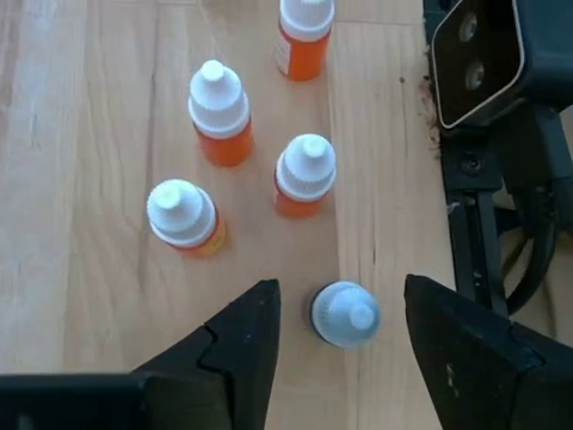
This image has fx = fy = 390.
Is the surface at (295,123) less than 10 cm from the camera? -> nope
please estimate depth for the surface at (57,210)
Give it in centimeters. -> 13.4 cm
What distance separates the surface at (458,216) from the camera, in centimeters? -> 14.3 cm
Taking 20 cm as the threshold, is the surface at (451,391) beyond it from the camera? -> nope
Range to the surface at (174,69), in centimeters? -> 14.6 cm
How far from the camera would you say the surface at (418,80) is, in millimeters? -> 152 mm
